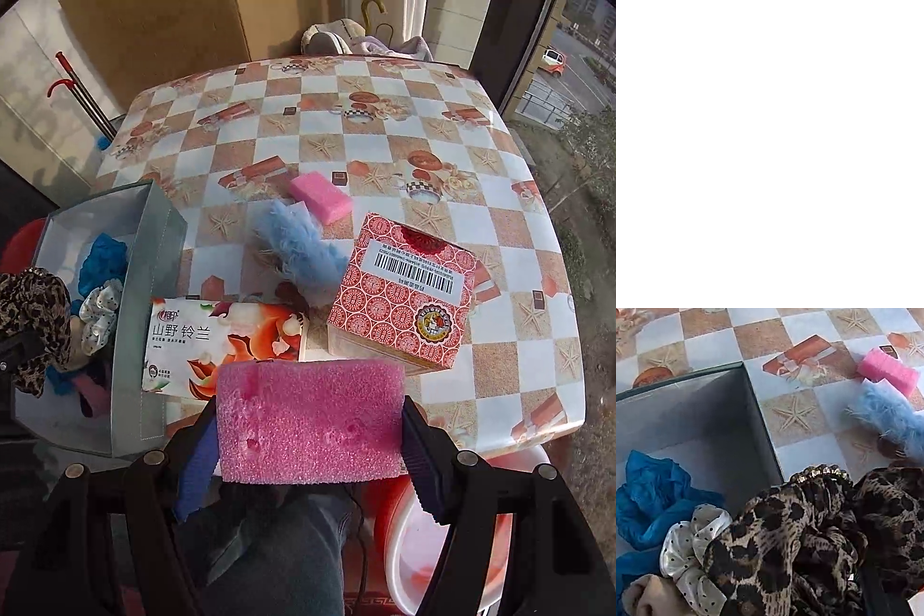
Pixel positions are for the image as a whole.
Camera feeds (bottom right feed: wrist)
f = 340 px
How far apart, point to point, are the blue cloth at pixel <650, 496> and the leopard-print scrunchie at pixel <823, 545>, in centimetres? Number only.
21.7
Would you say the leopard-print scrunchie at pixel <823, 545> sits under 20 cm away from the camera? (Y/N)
Y.
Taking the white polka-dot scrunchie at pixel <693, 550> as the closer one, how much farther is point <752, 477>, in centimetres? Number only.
7.7
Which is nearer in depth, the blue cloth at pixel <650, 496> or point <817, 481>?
point <817, 481>
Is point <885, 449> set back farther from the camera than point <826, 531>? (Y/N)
Y.
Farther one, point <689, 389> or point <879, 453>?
point <879, 453>
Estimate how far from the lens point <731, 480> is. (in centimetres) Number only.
33.5
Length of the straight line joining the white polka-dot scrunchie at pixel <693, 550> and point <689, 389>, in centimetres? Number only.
13.7
